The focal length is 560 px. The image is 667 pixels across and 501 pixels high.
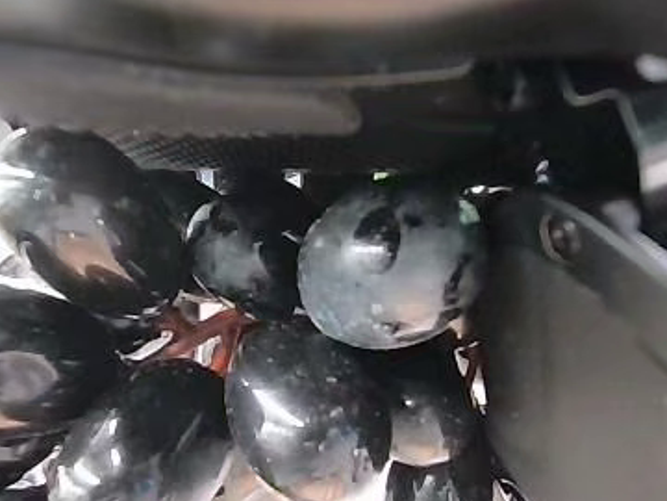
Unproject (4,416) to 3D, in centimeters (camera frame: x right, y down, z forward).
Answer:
(-4.3, 2.2, 6.9)

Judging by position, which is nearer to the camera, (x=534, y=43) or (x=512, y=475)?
(x=534, y=43)

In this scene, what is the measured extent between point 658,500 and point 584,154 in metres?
0.039

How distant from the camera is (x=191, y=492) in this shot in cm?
6.9

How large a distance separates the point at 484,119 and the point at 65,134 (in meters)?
0.050

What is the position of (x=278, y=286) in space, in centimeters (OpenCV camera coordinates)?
(-0.8, 0.5, 8.0)

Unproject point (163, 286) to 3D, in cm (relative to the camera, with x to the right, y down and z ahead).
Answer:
(-2.4, 0.5, 7.9)

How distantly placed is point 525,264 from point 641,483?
0.028 m

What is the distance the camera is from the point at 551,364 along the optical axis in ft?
0.228

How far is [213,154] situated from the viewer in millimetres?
77

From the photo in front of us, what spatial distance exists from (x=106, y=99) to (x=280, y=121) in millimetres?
17

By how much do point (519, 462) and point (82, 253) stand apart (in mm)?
68

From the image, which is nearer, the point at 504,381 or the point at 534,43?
the point at 534,43

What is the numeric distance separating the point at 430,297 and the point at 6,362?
0.175 feet

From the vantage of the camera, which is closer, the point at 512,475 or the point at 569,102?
the point at 569,102

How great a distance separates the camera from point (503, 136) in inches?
2.72

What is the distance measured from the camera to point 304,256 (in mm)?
74

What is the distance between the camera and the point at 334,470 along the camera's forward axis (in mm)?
66

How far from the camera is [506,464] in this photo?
0.087m

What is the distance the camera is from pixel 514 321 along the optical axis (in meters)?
0.073

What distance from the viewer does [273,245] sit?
3.12 inches
